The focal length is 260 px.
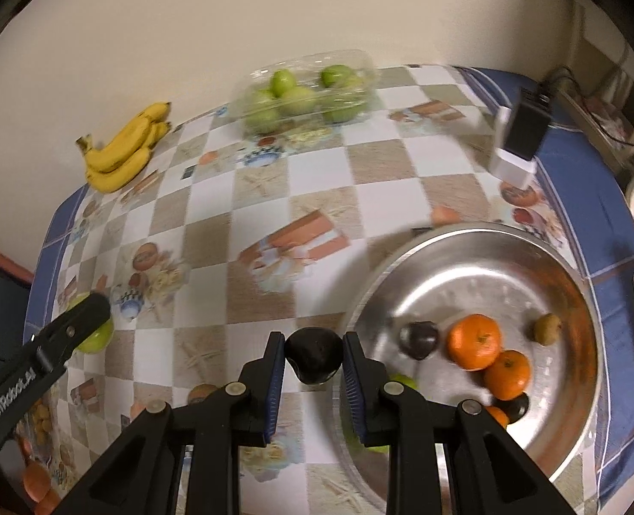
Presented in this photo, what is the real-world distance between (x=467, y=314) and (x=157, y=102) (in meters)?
0.55

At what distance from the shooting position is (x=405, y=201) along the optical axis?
0.23 metres

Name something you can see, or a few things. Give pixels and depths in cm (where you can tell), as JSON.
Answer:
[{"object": "black-and-white adapter", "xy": [518, 137]}, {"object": "dark plum", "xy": [314, 353], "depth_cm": 10.7}, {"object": "small brown fruit", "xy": [546, 329]}, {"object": "steel tray", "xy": [460, 278], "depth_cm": 18.8}]

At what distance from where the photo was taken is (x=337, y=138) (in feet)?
0.92

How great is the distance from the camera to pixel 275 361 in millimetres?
94

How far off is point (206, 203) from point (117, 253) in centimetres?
16.5

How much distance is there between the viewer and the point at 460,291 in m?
0.18

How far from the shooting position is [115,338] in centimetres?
24.2

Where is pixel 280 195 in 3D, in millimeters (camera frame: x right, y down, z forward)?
(-37, -63, 262)

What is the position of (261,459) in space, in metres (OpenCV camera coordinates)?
(-0.044, 0.162, 0.162)

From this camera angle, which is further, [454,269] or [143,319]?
[143,319]

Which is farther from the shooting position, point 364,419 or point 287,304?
point 287,304

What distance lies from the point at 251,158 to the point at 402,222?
0.19 meters

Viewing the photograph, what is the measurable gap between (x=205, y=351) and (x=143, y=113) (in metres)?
0.42

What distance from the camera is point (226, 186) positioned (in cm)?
28.7

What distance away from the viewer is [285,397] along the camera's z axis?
0.18 meters

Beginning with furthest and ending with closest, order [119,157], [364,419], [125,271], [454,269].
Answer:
[119,157], [125,271], [454,269], [364,419]

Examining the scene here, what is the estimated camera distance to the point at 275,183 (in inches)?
10.64
